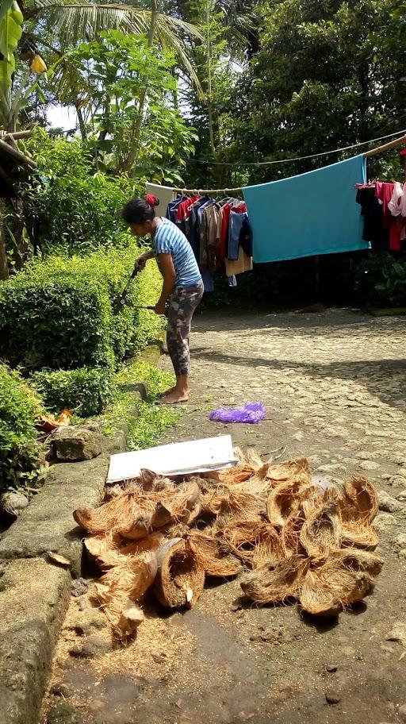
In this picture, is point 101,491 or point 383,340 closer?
point 101,491

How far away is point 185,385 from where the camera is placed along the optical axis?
5730mm

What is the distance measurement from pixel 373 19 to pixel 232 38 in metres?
5.75

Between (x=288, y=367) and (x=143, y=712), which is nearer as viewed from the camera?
(x=143, y=712)

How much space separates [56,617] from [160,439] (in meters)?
2.34

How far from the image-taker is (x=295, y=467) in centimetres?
364

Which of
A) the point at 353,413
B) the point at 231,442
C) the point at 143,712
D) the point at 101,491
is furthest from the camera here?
the point at 353,413

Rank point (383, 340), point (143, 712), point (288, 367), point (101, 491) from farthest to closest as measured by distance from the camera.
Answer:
point (383, 340) > point (288, 367) > point (101, 491) > point (143, 712)

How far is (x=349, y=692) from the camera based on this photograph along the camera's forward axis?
2.10 m

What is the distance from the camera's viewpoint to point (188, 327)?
5.66m

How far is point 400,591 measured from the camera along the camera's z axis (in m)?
2.68

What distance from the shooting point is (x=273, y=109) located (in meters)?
14.0

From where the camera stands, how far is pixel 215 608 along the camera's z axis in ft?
8.72

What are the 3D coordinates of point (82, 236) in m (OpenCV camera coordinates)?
(-1.71, -1.78, 8.60)

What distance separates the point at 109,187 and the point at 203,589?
6.78 m

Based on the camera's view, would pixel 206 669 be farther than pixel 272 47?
No

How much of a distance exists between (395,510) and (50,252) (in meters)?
6.01

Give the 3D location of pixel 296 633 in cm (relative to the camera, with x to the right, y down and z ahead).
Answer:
(38, 110, 245)

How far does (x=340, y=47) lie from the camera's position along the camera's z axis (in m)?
13.4

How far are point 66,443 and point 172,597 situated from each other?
4.86 ft

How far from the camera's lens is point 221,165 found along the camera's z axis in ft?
50.1

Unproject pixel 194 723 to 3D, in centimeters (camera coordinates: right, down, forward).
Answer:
(-3, 119, 200)

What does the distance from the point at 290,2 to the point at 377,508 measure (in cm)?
1378
